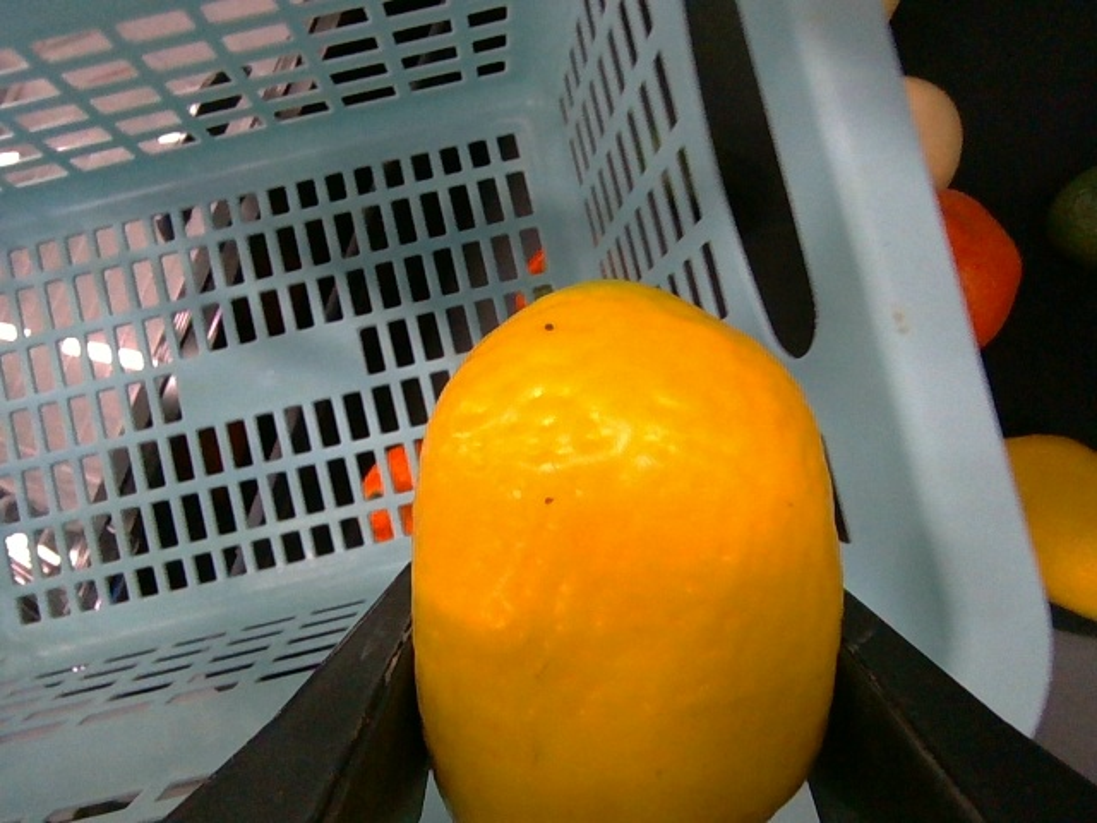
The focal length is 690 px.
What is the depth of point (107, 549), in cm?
32.4
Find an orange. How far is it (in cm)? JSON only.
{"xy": [626, 570], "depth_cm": 6.3}
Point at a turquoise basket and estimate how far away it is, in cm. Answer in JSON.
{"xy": [276, 204], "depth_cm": 33.3}
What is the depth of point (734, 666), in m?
0.065
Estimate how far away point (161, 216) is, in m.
0.326
